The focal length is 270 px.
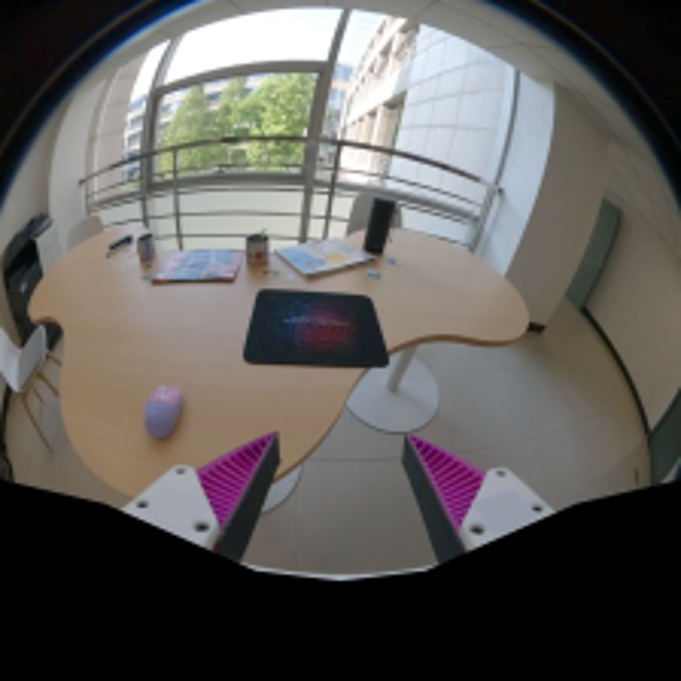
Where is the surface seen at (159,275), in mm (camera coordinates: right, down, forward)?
(-554, -197, 655)

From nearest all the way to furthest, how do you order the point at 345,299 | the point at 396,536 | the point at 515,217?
the point at 345,299 < the point at 396,536 < the point at 515,217

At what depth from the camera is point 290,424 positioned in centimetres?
41.4

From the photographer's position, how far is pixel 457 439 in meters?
1.242

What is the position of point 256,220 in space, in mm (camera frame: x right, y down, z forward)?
(-679, -963, 1924)

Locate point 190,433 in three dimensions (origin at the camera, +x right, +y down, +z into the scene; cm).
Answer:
(-24.5, 15.2, 36.2)

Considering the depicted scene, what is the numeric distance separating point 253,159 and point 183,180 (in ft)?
2.083

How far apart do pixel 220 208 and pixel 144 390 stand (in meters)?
1.931

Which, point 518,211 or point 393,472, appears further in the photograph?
point 518,211

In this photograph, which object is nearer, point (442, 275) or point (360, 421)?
point (442, 275)

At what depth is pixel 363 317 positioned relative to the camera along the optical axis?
64.6 cm

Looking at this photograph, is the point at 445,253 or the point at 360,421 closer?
the point at 445,253

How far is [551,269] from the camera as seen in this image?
169.2 centimetres

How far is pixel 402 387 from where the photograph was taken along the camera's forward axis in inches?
56.52

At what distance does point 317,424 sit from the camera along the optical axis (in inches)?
16.65

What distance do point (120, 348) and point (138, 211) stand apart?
2233mm

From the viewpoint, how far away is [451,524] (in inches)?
2.68

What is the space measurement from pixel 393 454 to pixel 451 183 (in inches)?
81.10

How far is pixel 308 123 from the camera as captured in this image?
1431 millimetres

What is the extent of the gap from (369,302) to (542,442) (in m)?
1.541

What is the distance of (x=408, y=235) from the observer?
47.02 inches

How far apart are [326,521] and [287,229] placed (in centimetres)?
200.5

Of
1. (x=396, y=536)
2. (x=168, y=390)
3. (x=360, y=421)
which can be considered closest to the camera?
(x=168, y=390)
